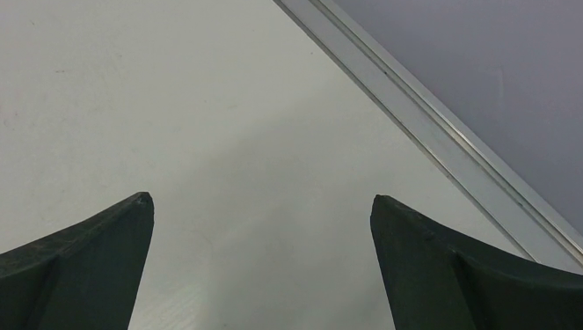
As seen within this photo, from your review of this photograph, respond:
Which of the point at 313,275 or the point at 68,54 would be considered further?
the point at 68,54

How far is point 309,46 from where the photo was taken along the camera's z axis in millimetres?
312

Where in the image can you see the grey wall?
[533,31]

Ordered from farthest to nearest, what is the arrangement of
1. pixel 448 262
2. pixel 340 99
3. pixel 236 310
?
pixel 340 99 → pixel 236 310 → pixel 448 262

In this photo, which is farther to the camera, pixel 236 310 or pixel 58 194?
pixel 58 194

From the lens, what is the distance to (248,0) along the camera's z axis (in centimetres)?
33.1

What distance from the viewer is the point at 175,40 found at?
306 mm

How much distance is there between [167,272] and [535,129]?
10.89 inches

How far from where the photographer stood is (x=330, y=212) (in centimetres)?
25.3

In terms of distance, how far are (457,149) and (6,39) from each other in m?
0.371

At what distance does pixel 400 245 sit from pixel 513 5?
214 millimetres

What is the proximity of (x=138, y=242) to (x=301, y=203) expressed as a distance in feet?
0.452

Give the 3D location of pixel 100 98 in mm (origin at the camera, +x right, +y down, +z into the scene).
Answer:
(-144, -50, 278)

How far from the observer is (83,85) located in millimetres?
282

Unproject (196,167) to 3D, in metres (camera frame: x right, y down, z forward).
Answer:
(-0.065, 0.002, 0.259)

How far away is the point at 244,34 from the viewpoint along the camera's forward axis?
313mm

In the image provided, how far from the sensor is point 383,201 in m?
0.139

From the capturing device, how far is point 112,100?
0.911 ft

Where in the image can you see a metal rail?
[427,119]
